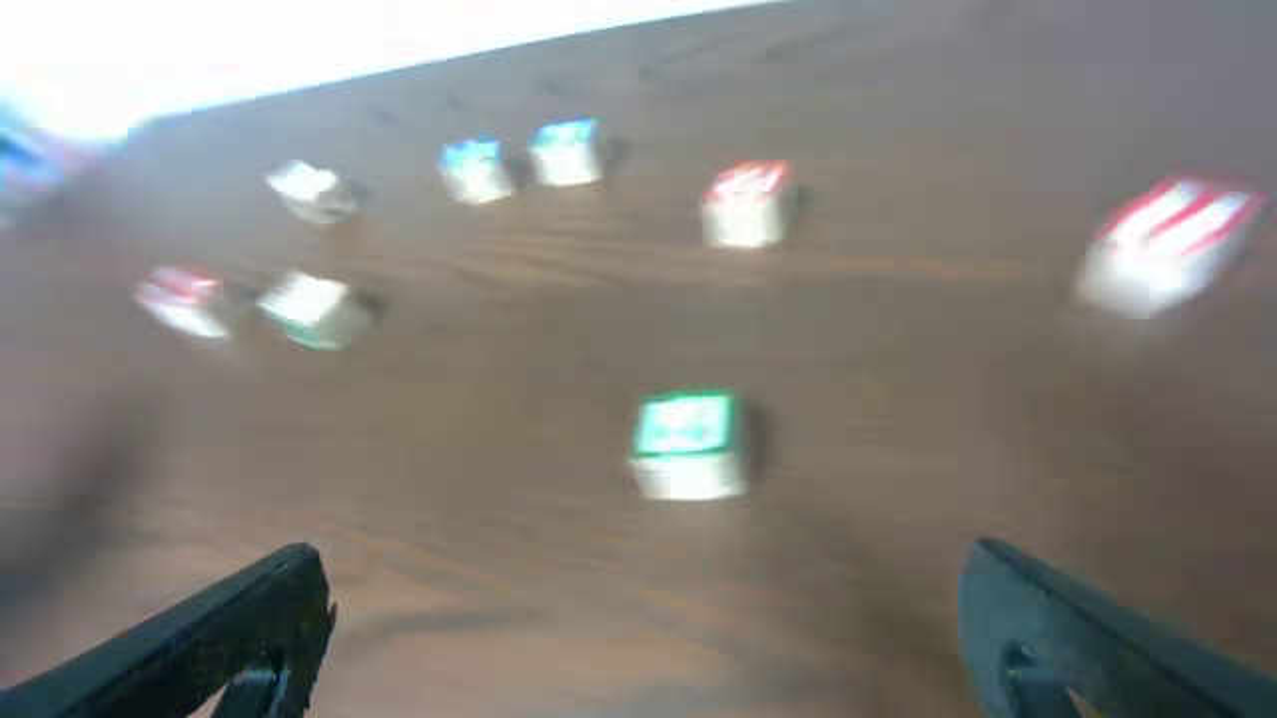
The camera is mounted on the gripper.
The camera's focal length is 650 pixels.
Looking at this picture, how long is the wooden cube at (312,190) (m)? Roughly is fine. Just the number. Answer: 0.06
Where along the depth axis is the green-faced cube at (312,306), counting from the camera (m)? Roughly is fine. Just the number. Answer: 0.37
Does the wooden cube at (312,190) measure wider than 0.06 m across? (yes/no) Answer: No
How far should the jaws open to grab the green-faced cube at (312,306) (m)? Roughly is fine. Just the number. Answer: 0.06
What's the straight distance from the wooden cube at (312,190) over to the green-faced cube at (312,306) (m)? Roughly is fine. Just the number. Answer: 0.16
